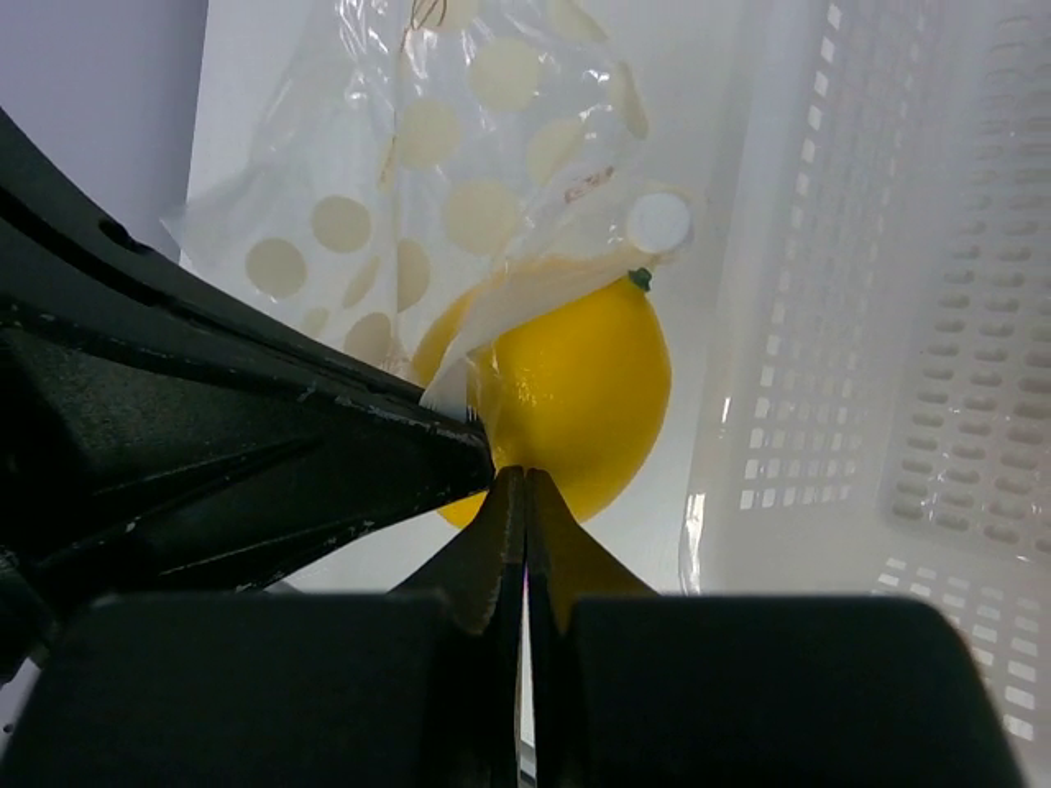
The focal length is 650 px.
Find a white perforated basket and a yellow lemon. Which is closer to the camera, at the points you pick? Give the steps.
White perforated basket: at (874, 452), depth: about 26.4 cm
Yellow lemon: at (570, 389), depth: about 14.5 cm
Comparison: 14.5 < 26.4
Answer: yellow lemon
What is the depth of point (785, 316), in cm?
21.2
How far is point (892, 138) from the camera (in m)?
0.259
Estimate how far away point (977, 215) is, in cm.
24.6
